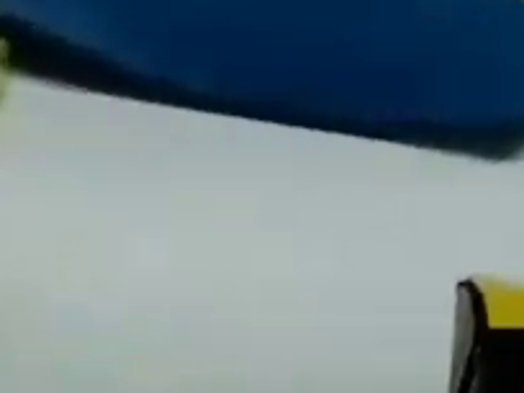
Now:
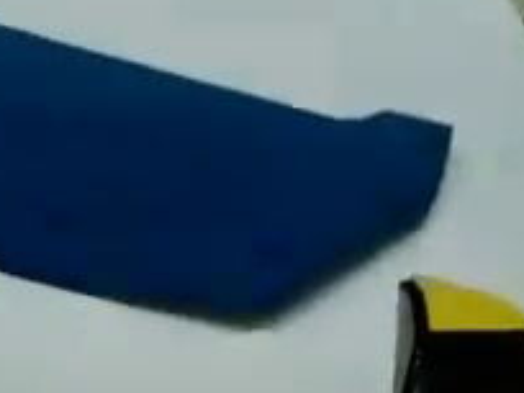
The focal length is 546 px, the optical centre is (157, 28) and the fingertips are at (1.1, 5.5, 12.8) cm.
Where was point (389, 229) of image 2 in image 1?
out of view
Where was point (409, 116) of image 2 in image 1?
out of view
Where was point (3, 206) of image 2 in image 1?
[255, 67]
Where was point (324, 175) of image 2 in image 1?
out of view
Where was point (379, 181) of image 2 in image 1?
out of view
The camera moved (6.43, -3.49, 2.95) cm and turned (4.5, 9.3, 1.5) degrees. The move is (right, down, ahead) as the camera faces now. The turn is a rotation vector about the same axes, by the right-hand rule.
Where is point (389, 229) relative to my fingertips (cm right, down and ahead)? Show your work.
Same point in image 1: out of view, so can't triangulate
Estimated depth ≈ 16.7 cm
Right of the camera ≈ 8.0 cm
Down from the camera ≈ 6.9 cm
Offset = (right, down, depth) - fingertips = (8.0, 6.9, 16.7) - (1.1, 5.5, 12.8) = (6.9, 1.4, 3.9) cm
If I closed now, would that point be between the fingertips? no
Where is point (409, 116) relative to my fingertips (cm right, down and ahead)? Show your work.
Same point in image 1: out of view, so can't triangulate
Estimated depth ≈ 19.3 cm
Right of the camera ≈ 9.7 cm
Down from the camera ≈ 3.4 cm
Offset = (right, down, depth) - fingertips = (9.7, 3.4, 19.3) - (1.1, 5.5, 12.8) = (8.6, -2.1, 6.5) cm
If I closed now, would that point be between the fingertips? no
